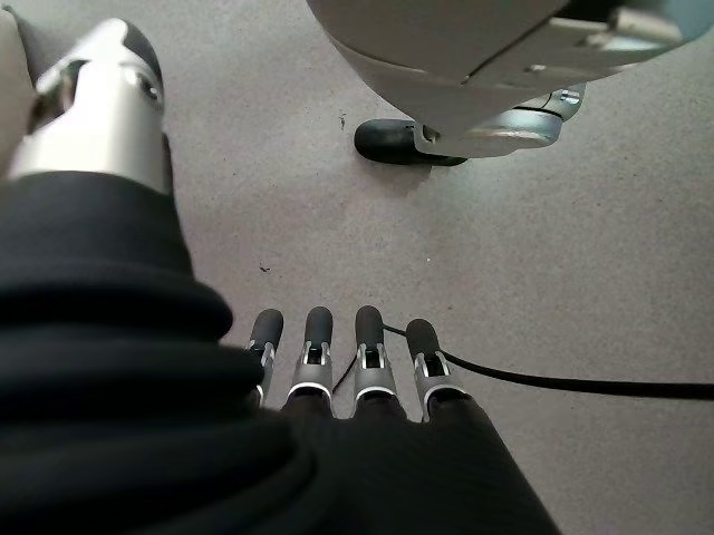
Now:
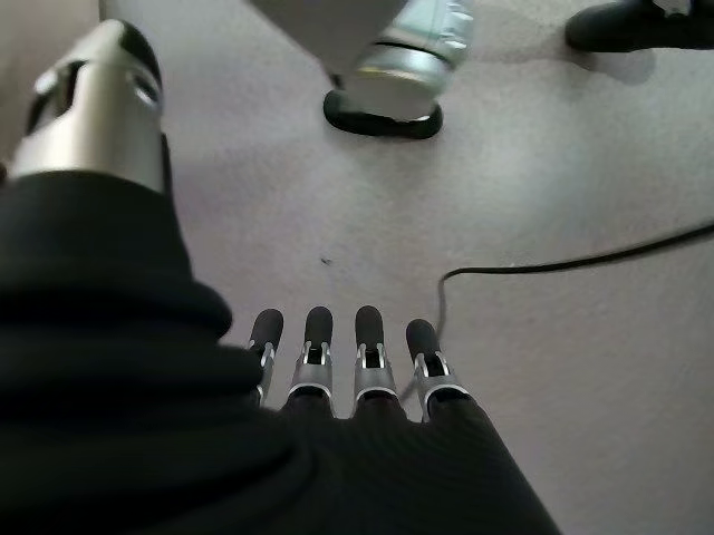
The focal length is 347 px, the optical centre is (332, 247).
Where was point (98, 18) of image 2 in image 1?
[19, 57]
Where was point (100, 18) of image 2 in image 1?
[21, 56]
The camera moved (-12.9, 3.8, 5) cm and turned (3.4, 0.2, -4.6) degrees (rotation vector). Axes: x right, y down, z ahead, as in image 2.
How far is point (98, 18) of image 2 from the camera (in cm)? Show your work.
Same point in image 1: (19, 57)
Lens distortion: too large to triangulate
Depth ≈ 55.9 cm
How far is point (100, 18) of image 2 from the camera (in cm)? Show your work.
Same point in image 1: (21, 56)
Lens distortion: too large to triangulate
Depth ≈ 56.3 cm
